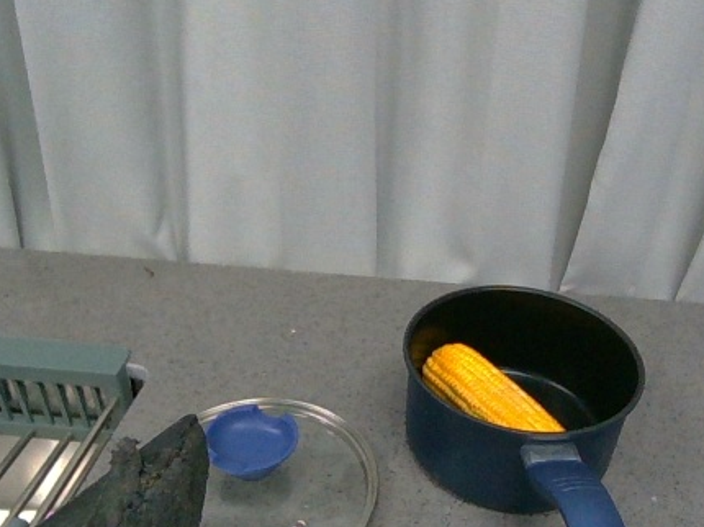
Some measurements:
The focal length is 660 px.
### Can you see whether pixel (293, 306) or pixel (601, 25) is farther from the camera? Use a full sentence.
Between pixel (293, 306) and pixel (601, 25), the more distant from the lens is pixel (293, 306).

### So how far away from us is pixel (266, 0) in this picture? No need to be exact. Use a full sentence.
As far as I can tell, pixel (266, 0) is 600 mm from the camera.

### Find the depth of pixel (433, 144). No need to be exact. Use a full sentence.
Measured from the camera, pixel (433, 144) is 643 mm away.

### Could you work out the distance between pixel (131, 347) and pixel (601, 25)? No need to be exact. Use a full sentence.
The 3D distance between pixel (131, 347) and pixel (601, 25) comes to 510 mm.

